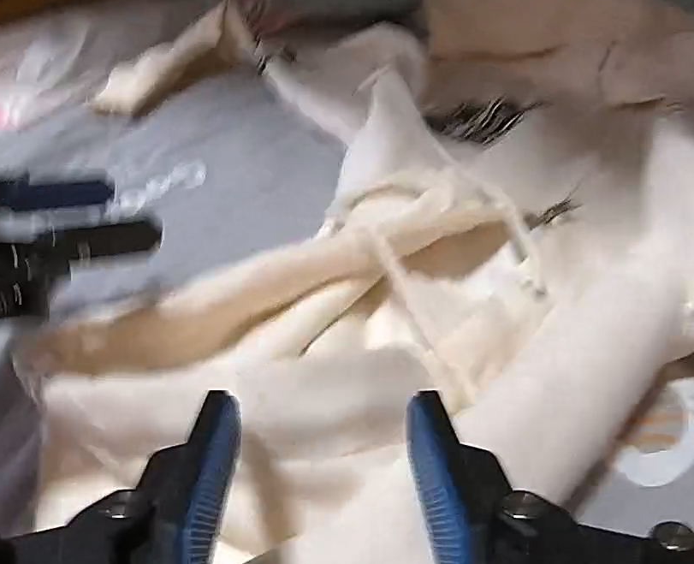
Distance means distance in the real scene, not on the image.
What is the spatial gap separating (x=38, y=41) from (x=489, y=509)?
77.6 cm

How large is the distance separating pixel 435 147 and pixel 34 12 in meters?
0.934

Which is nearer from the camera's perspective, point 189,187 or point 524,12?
point 189,187

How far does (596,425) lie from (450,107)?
36.3cm

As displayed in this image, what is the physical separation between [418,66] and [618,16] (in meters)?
0.287

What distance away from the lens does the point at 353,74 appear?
52.7cm

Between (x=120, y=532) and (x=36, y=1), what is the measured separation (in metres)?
1.122

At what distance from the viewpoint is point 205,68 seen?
61.1 cm

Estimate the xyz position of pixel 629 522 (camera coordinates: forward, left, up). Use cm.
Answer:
(16.3, -10.7, -9.1)

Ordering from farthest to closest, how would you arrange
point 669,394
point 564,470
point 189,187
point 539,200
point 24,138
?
point 24,138
point 189,187
point 539,200
point 669,394
point 564,470

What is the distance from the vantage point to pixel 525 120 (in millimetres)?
408

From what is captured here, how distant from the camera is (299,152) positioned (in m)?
0.403

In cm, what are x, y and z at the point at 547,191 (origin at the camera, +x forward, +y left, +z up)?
(32.5, -13.2, 5.9)

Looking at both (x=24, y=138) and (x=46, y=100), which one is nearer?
(x=24, y=138)

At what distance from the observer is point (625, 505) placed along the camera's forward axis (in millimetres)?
169

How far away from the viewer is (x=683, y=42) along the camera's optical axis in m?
0.495

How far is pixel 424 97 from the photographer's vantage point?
1.592 ft

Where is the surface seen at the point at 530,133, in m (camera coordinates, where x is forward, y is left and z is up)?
(0.395, -0.149, 0.118)

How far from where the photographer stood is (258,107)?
0.484 metres

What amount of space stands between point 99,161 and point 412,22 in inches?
20.88

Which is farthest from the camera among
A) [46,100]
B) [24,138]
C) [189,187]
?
[46,100]

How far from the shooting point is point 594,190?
31.6cm

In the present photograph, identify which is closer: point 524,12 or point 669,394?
point 669,394
